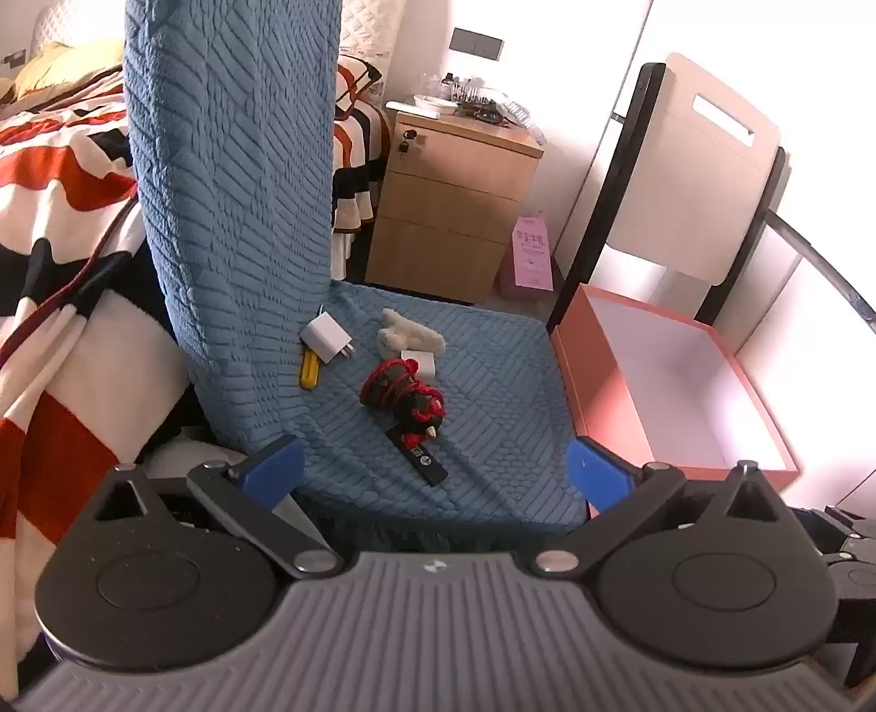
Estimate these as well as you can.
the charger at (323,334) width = 5.6 centimeters.
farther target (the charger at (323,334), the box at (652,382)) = The box.
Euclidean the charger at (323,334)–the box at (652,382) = 52.8 centimeters.
